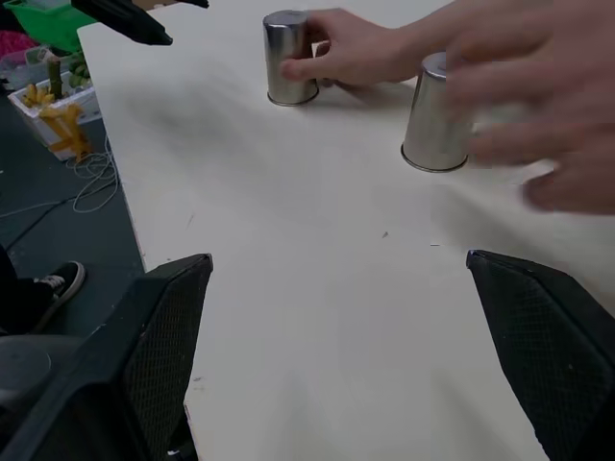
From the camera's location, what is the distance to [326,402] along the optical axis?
0.621 ft

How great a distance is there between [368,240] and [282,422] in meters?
0.13

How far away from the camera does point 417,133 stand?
30.1 centimetres

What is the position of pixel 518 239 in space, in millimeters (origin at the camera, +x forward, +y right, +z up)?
(256, 147, -6)

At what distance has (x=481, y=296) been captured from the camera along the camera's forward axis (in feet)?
0.32

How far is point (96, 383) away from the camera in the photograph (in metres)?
0.06

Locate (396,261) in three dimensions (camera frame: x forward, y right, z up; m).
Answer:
(0.252, 0.062, -0.021)

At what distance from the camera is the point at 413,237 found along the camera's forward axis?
0.27 m

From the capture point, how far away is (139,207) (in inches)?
12.22

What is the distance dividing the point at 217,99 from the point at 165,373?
393 mm

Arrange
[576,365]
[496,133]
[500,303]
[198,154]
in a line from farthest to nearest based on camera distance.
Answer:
[198,154], [496,133], [500,303], [576,365]

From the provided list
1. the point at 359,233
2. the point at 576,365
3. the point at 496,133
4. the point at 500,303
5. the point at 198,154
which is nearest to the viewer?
the point at 576,365

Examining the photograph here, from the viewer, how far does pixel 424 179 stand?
1.008 ft

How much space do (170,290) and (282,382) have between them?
143 mm

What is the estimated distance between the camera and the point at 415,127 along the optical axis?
301mm

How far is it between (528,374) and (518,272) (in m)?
0.02

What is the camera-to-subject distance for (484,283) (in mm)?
97

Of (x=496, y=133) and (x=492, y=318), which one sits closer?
(x=492, y=318)

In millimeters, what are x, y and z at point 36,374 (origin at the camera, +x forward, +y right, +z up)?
(356, -252, -137)

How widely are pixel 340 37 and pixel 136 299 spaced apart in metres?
0.34

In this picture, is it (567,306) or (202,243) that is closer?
(567,306)

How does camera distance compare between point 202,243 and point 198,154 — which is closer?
point 202,243

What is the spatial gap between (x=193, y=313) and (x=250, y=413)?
0.410 feet
